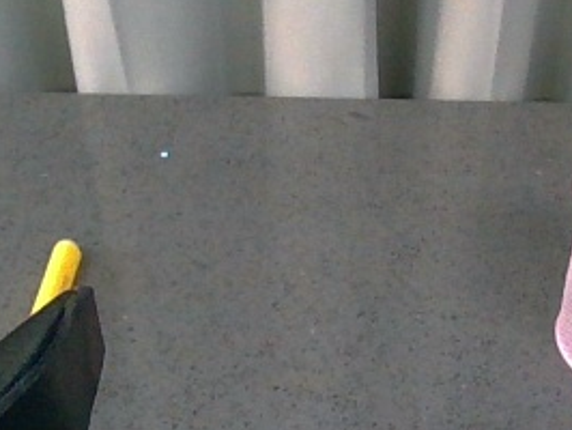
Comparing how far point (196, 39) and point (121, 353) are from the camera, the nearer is point (121, 353).
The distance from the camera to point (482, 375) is four hundred twenty-five millimetres.
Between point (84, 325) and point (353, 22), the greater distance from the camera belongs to point (353, 22).
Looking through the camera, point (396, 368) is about four hundred thirty millimetres away.
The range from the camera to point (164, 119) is six hundred thirty-nine millimetres.
